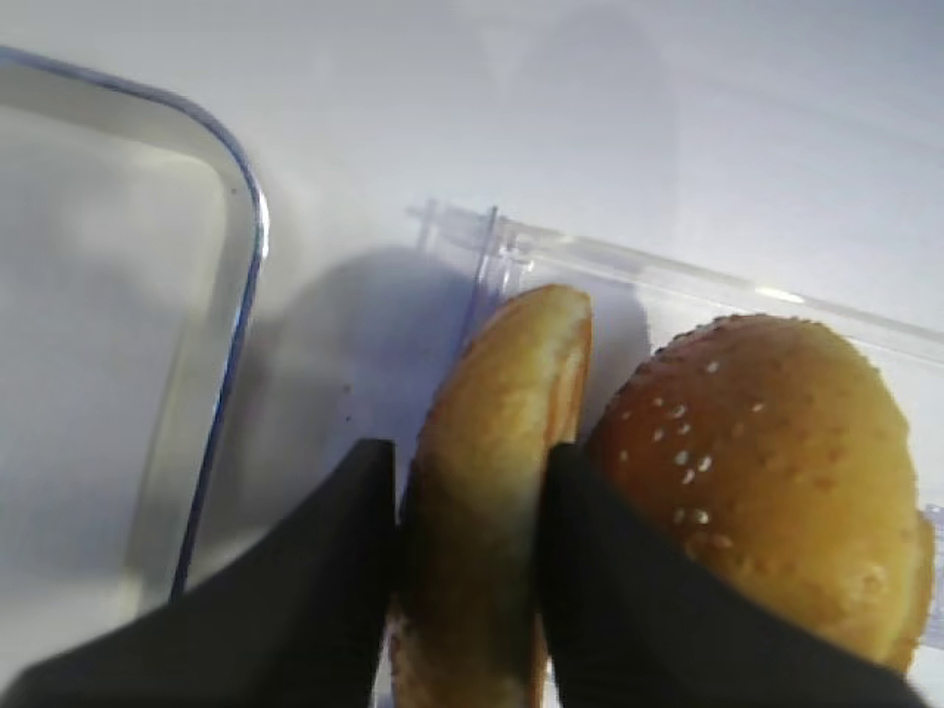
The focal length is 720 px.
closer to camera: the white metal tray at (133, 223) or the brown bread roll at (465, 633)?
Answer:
the brown bread roll
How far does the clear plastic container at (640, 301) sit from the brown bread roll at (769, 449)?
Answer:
9 cm
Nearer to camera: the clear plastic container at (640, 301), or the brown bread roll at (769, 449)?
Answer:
the brown bread roll
